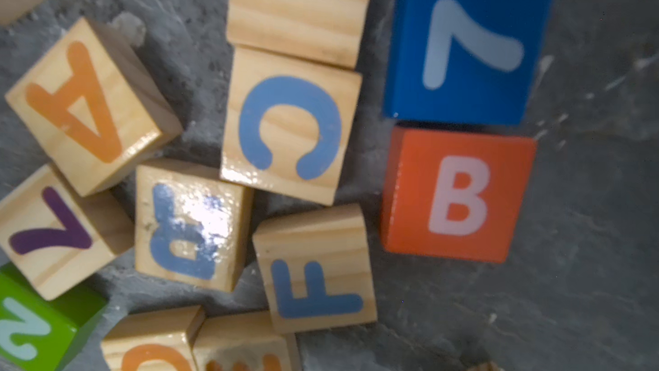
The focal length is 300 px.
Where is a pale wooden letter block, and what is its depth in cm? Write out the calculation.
Location: (60, 233)
Edges: (15, 265), (104, 192)
Size in pixels = √((104 − 15)² + (265 − 192)²) = 115 px
Physical size ≈ 3.3 cm
Distance from the camera = focal length × physical size ÷ size in pixels = 300 × 3.3 ÷ 115 = 8.6 cm
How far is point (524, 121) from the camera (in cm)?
8.0
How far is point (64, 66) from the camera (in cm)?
7.3
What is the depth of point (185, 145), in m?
0.09
